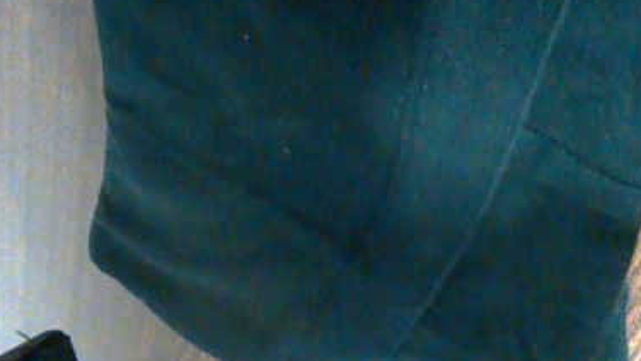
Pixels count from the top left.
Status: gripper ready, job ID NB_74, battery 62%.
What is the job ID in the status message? The job ID is NB_74.
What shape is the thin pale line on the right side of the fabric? It is long, narrow and nearly straight, with a slight curve.
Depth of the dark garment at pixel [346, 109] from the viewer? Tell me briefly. Its depth is about 139 millimeters.
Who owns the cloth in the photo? The photo can't show who owns it.
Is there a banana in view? No, there isn't.
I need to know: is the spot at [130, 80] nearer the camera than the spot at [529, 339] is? no
